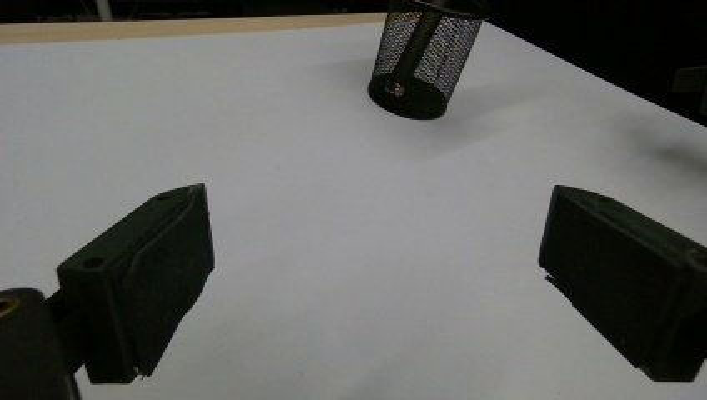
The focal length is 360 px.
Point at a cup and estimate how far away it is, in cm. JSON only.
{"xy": [426, 52], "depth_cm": 30.2}
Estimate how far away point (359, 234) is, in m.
0.23
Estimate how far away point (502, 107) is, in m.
0.41
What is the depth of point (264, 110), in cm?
30.5
